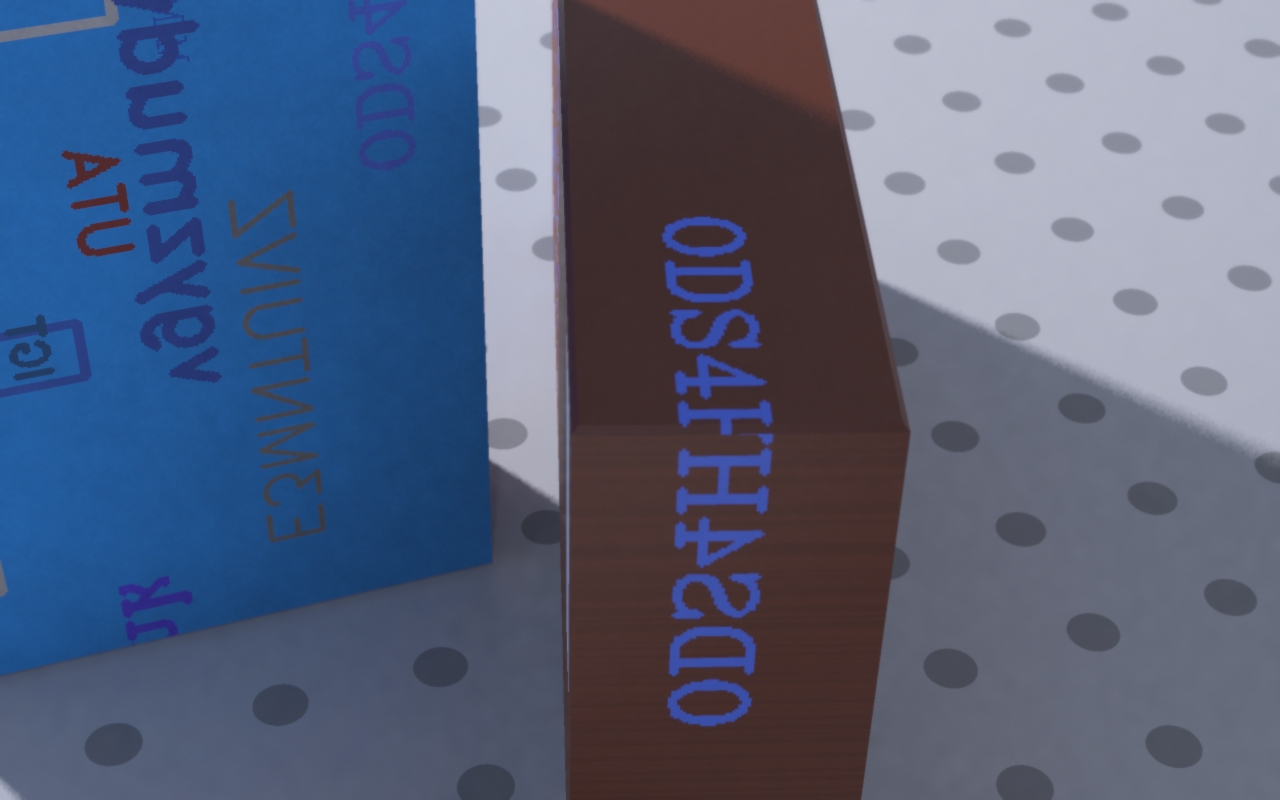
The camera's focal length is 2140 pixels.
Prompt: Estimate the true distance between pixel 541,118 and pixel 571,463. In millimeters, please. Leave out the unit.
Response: 233

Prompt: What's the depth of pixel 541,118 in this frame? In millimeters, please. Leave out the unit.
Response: 451

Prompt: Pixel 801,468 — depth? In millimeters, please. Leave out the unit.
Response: 230

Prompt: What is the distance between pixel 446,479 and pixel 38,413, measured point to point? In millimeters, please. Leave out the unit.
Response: 64

